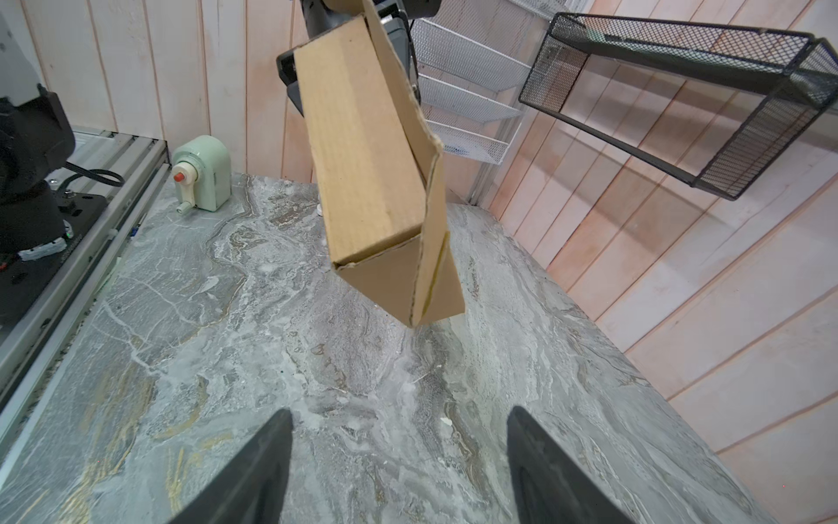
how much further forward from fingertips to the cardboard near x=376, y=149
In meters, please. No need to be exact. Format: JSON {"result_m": 0.08}
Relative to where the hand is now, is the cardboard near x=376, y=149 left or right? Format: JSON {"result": "left"}
